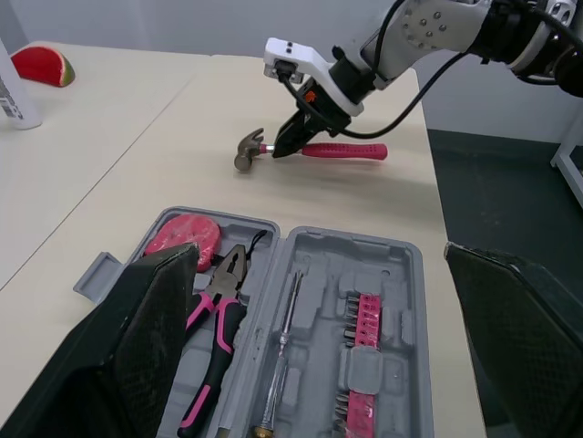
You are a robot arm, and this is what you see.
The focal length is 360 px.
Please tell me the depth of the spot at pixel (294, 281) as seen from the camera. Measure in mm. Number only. 299
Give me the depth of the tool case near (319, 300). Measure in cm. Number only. 28.0
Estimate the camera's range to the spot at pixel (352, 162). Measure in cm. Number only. 44.4
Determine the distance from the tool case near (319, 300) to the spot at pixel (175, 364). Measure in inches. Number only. 8.2
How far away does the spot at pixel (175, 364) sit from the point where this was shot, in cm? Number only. 8.0
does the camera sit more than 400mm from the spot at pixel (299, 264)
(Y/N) N
